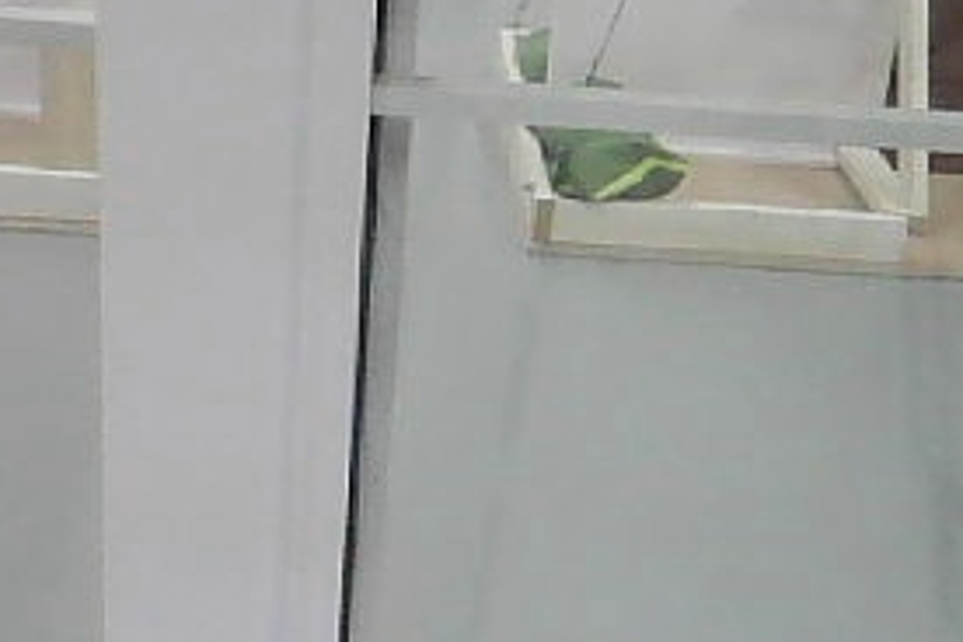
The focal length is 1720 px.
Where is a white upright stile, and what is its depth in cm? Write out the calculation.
Pixel: (235, 322)
Opposite edges: (102, 275), (357, 275)
Apparent span = 357 - 102 = 255 px
Physical span ≈ 7.6 cm
Depth = focal length · physical span / apparent span = 1720 · 7.6 / 255 = 51.3 cm
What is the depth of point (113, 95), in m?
0.494
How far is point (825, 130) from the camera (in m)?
0.518
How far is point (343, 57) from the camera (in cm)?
49.3
